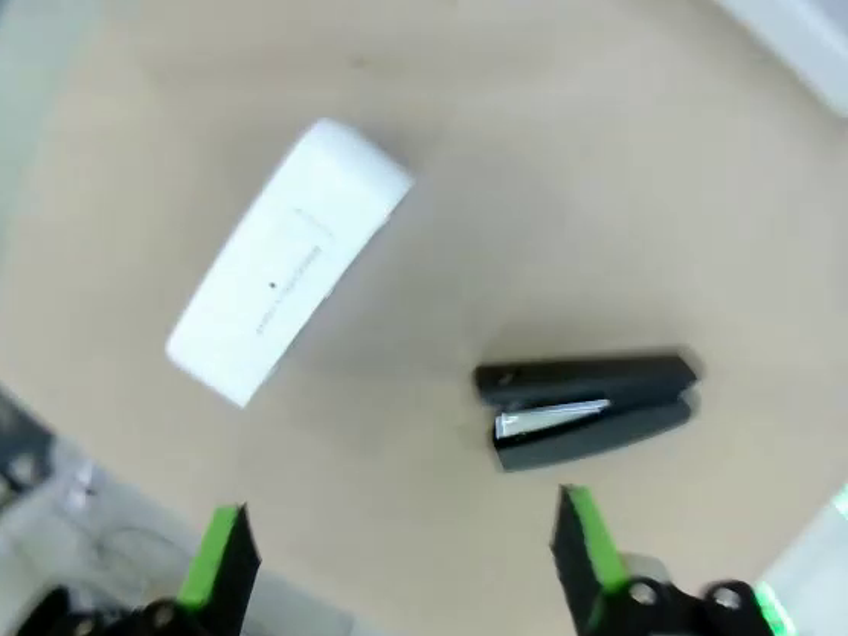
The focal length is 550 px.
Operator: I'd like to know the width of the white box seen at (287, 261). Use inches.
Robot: About 1.9in.
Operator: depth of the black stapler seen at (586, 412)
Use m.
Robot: About 0.276m.
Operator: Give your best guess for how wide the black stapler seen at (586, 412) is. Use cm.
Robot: About 5.1cm.
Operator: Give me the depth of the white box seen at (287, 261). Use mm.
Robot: About 225mm.
